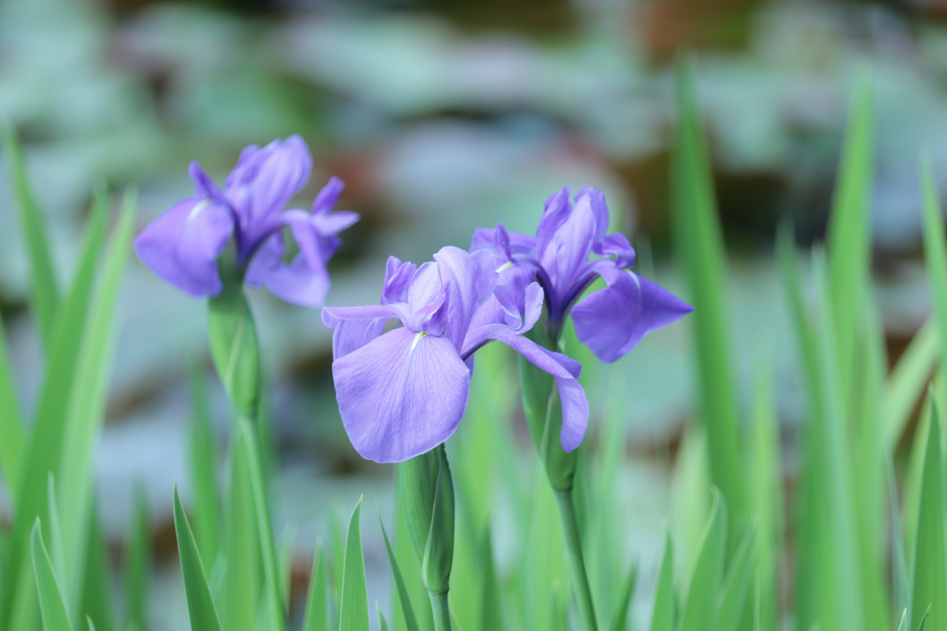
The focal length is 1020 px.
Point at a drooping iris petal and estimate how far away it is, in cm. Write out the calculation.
Location: (401, 394)
Edge pixels: (347, 431), (458, 355)
Apparent size = sqrt((458 - 347)**2 + (431 - 355)**2) = 135 px
Actual size ~ 4.9 cm
Distance = focal length * actual size / apparent size = 1020 * 4.9 / 135 = 37.0 cm
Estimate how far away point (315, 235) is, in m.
0.496
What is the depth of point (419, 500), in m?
0.391
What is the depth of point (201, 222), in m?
0.469
